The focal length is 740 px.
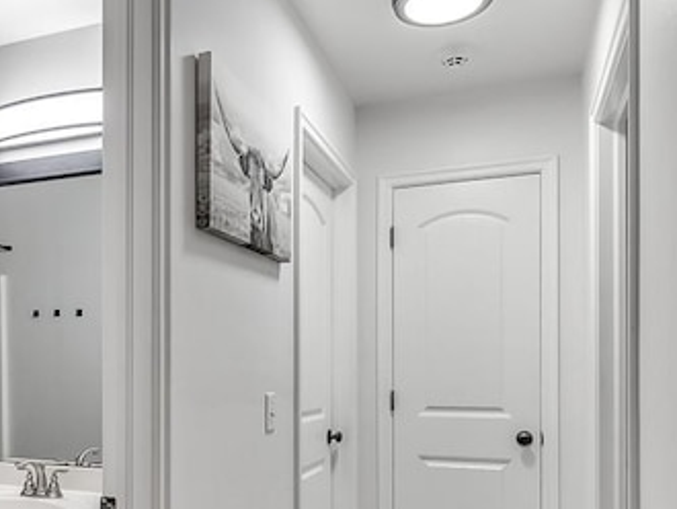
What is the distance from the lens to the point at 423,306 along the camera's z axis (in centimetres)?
344

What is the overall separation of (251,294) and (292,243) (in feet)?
1.19

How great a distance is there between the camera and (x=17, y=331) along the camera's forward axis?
261 cm

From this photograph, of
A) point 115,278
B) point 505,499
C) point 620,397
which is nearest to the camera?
point 115,278

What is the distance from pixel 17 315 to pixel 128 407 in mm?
1364

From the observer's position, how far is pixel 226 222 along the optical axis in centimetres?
180

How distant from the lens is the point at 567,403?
3.22m

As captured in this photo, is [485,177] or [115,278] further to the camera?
[485,177]

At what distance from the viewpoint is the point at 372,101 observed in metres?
3.55

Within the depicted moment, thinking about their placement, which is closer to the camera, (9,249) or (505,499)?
(9,249)

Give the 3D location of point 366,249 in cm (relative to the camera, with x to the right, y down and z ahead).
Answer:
(12, -2, 354)

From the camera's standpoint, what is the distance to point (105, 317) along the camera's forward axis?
155 cm

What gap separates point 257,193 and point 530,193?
168 cm

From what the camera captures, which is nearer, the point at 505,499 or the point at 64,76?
the point at 64,76

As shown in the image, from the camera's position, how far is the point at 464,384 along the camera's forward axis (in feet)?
11.0

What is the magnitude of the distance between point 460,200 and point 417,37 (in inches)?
32.0

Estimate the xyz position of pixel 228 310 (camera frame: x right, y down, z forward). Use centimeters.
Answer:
(-29, 15, 192)

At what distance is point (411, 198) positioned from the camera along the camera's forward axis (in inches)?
138

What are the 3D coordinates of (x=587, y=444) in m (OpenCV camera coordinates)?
(0.93, 0.73, 2.93)

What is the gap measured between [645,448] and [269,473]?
3.38ft

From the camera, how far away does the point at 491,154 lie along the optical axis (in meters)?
3.42

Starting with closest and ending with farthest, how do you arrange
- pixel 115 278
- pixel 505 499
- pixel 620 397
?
pixel 115 278, pixel 620 397, pixel 505 499

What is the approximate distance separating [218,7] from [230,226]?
570 millimetres
